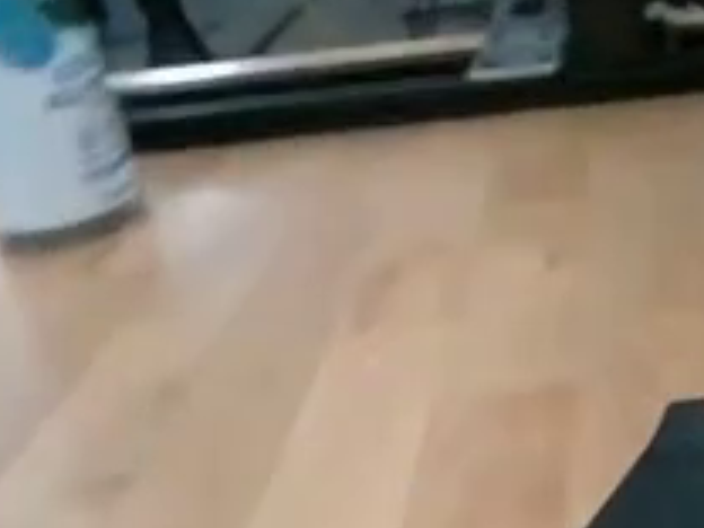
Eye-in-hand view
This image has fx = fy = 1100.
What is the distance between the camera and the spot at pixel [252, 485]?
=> about 36.0 centimeters
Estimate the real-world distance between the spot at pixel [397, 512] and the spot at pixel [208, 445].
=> about 8.5 centimeters
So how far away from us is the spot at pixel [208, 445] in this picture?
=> about 38.7 centimeters
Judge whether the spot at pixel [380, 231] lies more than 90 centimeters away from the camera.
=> no
